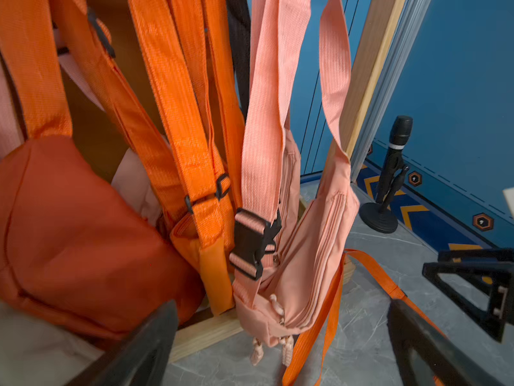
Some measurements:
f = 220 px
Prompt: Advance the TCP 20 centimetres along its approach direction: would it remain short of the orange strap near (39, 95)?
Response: No

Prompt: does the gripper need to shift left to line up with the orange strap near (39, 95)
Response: Yes

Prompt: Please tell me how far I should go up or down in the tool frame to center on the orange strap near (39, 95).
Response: Up 7.4 centimetres

